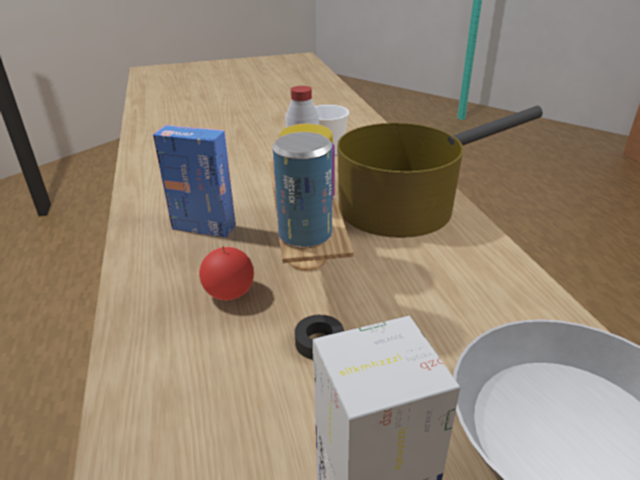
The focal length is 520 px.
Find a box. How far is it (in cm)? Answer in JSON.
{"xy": [196, 179], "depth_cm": 77.7}
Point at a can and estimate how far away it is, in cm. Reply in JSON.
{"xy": [303, 188], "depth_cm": 56.6}
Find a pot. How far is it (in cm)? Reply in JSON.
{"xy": [406, 191], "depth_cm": 76.8}
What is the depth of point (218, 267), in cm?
65.5
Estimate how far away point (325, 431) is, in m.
0.376
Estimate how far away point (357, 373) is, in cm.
33.2
